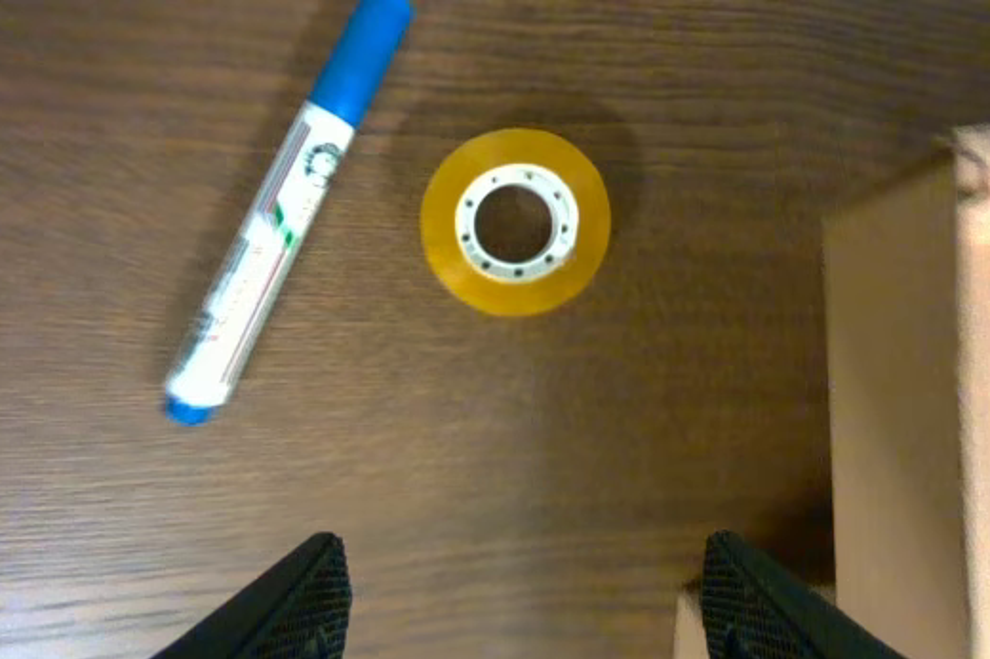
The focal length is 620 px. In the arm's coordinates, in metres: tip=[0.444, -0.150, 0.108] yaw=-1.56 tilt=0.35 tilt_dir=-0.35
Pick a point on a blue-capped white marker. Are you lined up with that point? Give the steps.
Blue-capped white marker: pixel (212, 360)
Spot straight below the gripper: (486, 401)
Offset right in the picture ≈ -0.082 m
Offset up in the picture ≈ 0.018 m
Picture right, in the arm's axes = (cos(yaw), sin(yaw)) = (cos(-1.56), sin(-1.56)) = (0.011, -1.000)
Picture up, in the arm's axes = (-sin(yaw), cos(yaw)) = (1.000, 0.011)
Move = offset right * picture right + offset up * picture up = -0.082 * (0.011, -1.000) + 0.018 * (1.000, 0.011) = (0.017, 0.082) m
New position = tip + move = (0.444, -0.150) + (0.017, 0.082) = (0.461, -0.068) m
Length of the move = sqrt(0.017^2 + 0.082^2) = 0.084 m
Lined up (within 0.02 m)? 0.084 >= 0.02, so no
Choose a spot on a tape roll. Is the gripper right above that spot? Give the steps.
Tape roll: pixel (524, 159)
Spot straight below the gripper: (486, 401)
Offset right in the picture ≈ 0.010 m
Offset up in the picture ≈ 0.077 m
Picture right, in the arm's axes = (cos(yaw), sin(yaw)) = (cos(-1.56), sin(-1.56)) = (0.011, -1.000)
Picture up, in the arm's axes = (-sin(yaw), cos(yaw)) = (1.000, 0.011)
Move = offset right * picture right + offset up * picture up = 0.010 * (0.011, -1.000) + 0.077 * (1.000, 0.011) = (0.077, -0.009) m
New position = tip + move = (0.444, -0.150) + (0.077, -0.009) = (0.521, -0.159) m
Length of the move = sqrt(0.077^2 + (-0.009)^2) = 0.078 m
Lined up (within 0.02 m)? 0.078 >= 0.02, so no
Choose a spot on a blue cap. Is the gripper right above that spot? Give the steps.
Blue cap: pixel (351, 77)
Spot straight below the gripper: (486, 401)
Offset right in the picture ≈ -0.040 m
Offset up in the picture ≈ 0.099 m
Picture right, in the arm's axes = (cos(yaw), sin(yaw)) = (cos(-1.56), sin(-1.56)) = (0.011, -1.000)
Picture up, in the arm's axes = (-sin(yaw), cos(yaw)) = (1.000, 0.011)
Move = offset right * picture right + offset up * picture up = -0.040 * (0.011, -1.000) + 0.099 * (1.000, 0.011) = (0.099, 0.041) m
New position = tip + move = (0.444, -0.150) + (0.099, 0.041) = (0.543, -0.109) m
Length of the move = sqrt(0.099^2 + 0.041^2) = 0.107 m
Lined up (within 0.02 m)? 0.107 >= 0.02, so no
